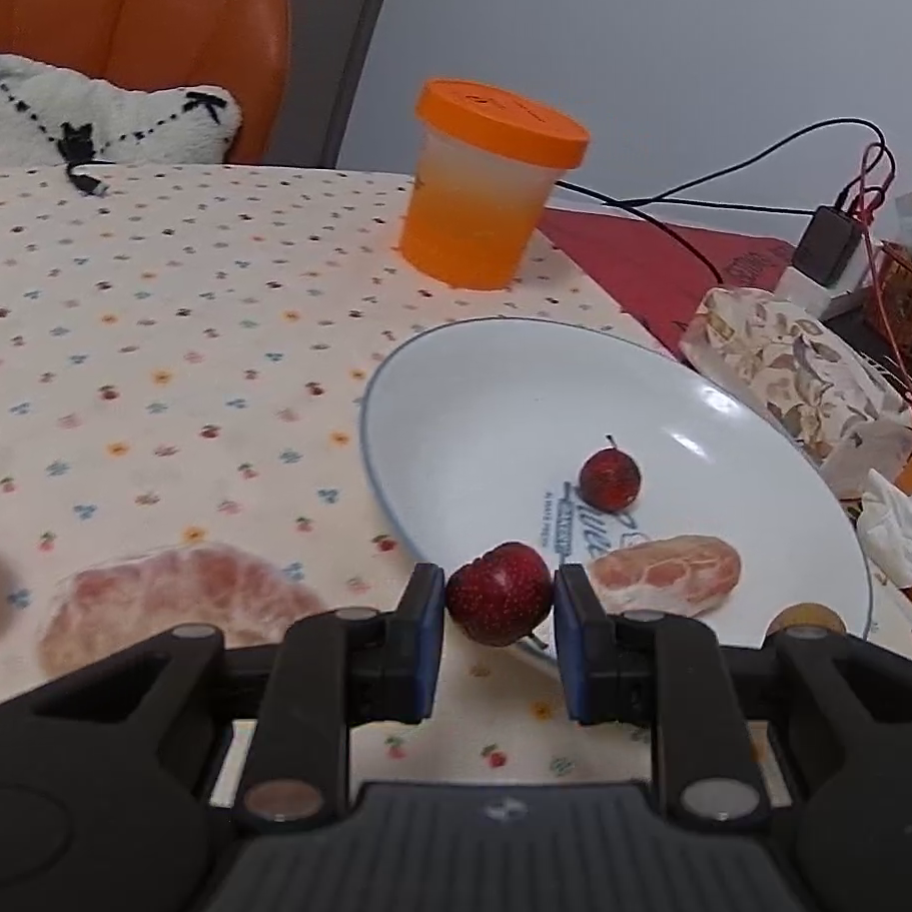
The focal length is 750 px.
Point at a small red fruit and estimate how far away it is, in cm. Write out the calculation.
Position in the image: (610, 479)
Endpoints: (590, 506), (633, 457)
Apparent size = √((633 - 590)² + (506 - 457)²) = 65 px
True size ≈ 2.6 cm
Distance = focal length · true size / apparent size = 750 · 2.6 / 65 = 30.0 cm
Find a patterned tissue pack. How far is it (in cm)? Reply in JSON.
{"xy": [800, 368], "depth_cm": 38.1}
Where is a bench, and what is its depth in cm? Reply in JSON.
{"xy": [11, 338], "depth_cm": 26.7}
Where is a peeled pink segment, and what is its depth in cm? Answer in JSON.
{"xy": [665, 571], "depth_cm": 24.9}
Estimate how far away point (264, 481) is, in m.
0.259
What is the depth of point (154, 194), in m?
0.414
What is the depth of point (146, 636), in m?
0.178
